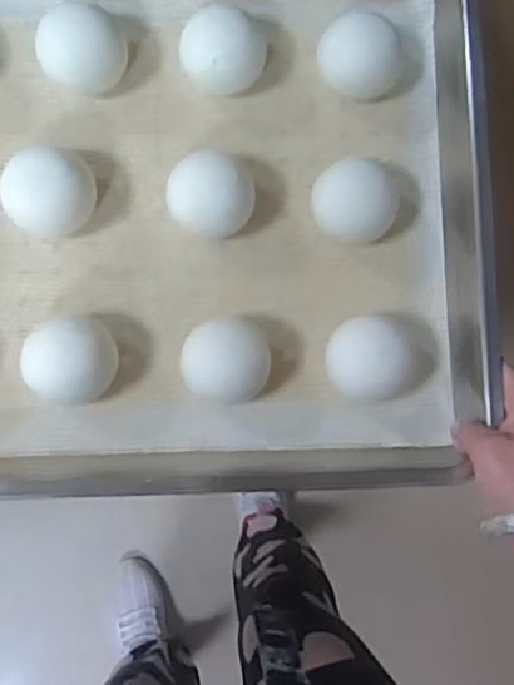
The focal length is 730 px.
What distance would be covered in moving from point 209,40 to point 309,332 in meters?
0.219

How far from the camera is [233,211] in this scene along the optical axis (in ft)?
1.688

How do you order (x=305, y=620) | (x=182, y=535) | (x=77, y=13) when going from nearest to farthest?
(x=77, y=13), (x=305, y=620), (x=182, y=535)

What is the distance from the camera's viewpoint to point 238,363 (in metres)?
0.496

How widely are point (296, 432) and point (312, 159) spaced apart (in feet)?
0.684

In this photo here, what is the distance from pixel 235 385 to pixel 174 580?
86.6 cm

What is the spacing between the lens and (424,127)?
55.0 cm

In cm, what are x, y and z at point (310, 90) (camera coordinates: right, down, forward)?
(4.1, -19.4, 55.3)

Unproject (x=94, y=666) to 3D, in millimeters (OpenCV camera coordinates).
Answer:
(-278, 556, 1267)

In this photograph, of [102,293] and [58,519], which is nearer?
[102,293]

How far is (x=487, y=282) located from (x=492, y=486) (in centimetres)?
13.9

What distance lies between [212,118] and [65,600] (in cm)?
101.3

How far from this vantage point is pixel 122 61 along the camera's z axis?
0.519 meters

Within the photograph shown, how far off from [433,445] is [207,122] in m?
0.293

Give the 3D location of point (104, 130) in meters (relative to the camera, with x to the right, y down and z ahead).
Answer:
(-0.112, -0.156, 0.532)

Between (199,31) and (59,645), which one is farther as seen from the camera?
(59,645)

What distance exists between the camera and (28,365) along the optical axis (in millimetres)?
481

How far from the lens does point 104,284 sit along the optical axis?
1.705 ft

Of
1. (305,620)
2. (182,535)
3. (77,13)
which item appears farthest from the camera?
(182,535)

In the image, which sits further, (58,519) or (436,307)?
(58,519)

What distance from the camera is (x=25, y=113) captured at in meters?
0.527

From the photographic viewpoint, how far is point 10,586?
50.46 inches

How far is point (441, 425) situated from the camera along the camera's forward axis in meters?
0.524
